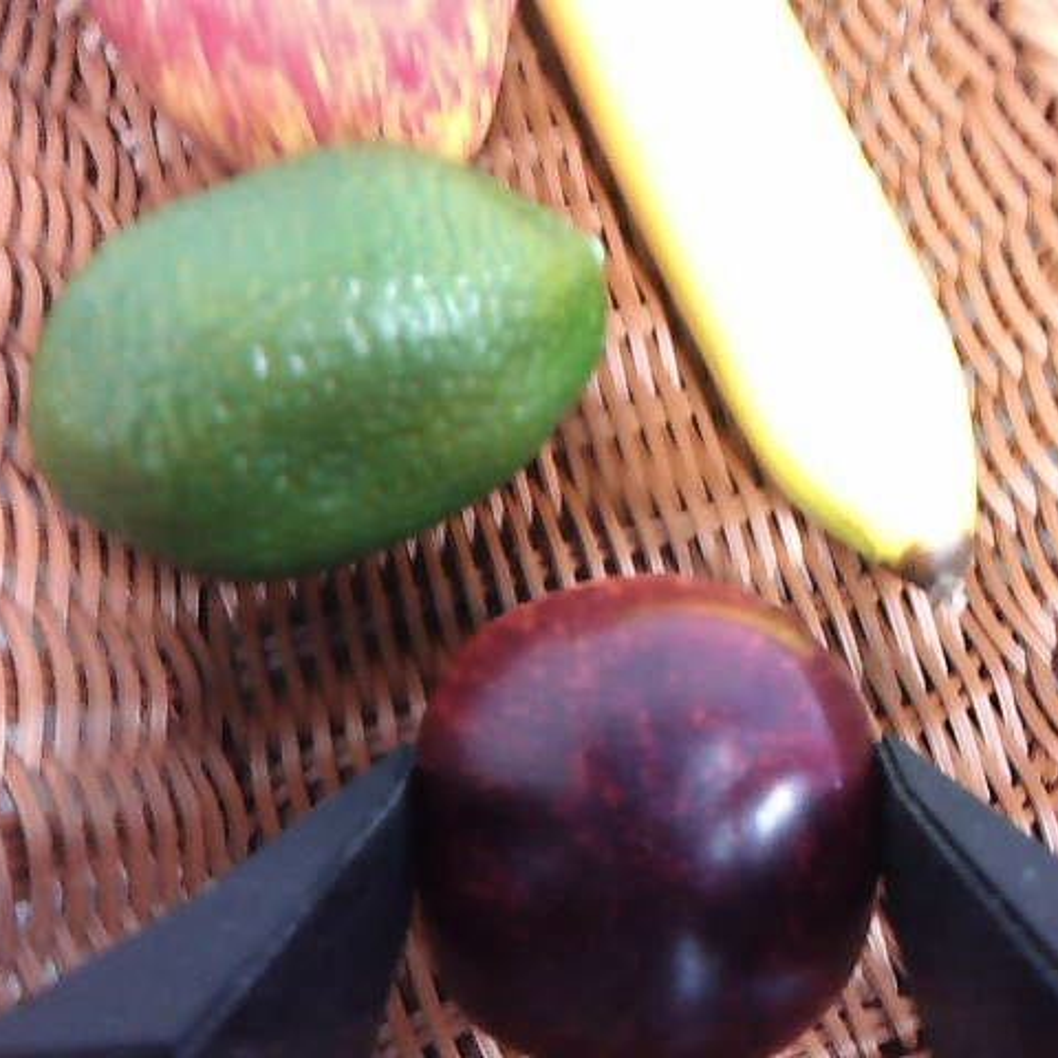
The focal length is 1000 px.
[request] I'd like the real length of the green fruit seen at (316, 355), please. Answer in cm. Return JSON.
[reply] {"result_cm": 8.8}
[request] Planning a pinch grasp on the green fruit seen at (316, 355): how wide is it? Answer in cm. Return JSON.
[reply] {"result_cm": 5.6}
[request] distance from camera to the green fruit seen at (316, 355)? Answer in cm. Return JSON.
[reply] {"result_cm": 13.4}
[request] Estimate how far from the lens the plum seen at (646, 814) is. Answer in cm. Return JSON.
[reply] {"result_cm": 9.8}
